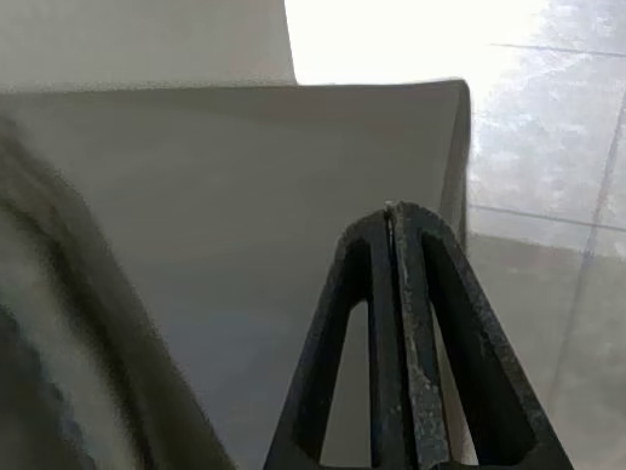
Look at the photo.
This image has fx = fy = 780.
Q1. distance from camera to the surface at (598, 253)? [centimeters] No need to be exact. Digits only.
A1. 120

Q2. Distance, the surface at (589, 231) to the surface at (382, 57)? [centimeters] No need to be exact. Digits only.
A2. 72

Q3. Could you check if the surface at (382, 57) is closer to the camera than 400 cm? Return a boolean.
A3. true

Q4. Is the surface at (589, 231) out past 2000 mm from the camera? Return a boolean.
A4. false

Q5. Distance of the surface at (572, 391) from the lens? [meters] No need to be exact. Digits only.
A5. 1.00

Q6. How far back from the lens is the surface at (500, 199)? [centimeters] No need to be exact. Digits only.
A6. 133

